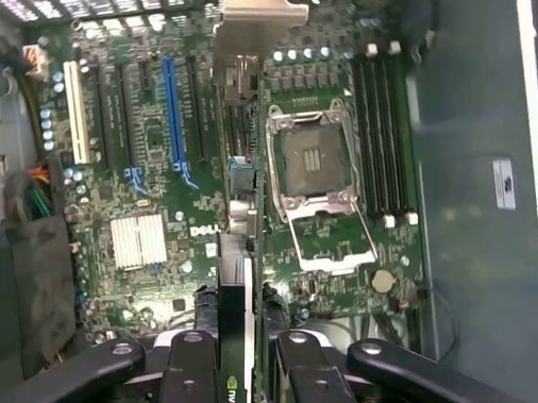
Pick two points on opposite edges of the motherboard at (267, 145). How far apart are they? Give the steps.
Actual size ≈ 30.2 cm
Endpoints: (64, 169), (408, 129)
Size in the image = √((408 - 64)² + (169 - 129)²) = 346 px
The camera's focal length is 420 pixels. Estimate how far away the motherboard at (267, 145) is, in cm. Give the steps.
Depth = focal length · actual size / size in the image = 420 · 30.2 / 346 = 36.7 cm
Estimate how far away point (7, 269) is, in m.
0.245
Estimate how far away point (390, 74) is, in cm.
36.7
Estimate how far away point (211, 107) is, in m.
0.364
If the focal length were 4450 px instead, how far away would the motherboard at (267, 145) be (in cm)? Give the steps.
Depth = focal length · actual size / size in the image = 4450 · 30.2 / 346 = 388.4 cm
